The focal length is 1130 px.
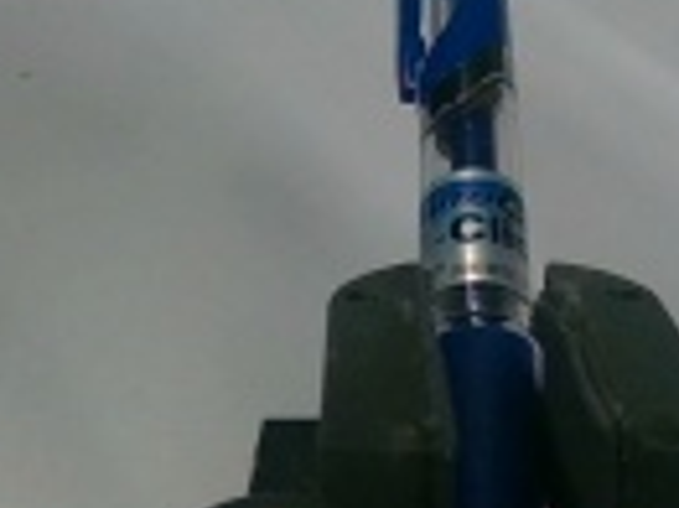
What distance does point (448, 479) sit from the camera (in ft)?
0.24

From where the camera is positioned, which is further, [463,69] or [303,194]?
[303,194]

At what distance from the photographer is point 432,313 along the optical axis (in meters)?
0.09

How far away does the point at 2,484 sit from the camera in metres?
0.19

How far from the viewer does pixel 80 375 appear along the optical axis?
0.20 m

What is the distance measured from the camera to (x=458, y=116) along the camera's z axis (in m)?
0.11

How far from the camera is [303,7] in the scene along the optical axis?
0.830 ft

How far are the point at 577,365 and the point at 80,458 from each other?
0.13 m

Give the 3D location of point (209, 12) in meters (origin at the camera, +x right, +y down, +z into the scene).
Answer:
(-0.029, -0.054, 0.257)

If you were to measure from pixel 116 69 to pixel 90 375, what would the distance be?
0.256ft

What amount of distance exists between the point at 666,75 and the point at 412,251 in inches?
2.51

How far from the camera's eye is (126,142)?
0.24 metres

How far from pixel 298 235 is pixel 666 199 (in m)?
0.07

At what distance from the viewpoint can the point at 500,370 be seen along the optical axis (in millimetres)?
91

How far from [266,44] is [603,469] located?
0.18m

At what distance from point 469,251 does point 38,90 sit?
17.7 cm

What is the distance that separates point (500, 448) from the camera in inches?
3.50

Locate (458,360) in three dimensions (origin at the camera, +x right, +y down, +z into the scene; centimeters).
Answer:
(1.0, 0.9, 9.2)

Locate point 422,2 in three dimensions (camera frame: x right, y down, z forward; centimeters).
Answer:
(1.0, -3.0, 13.6)
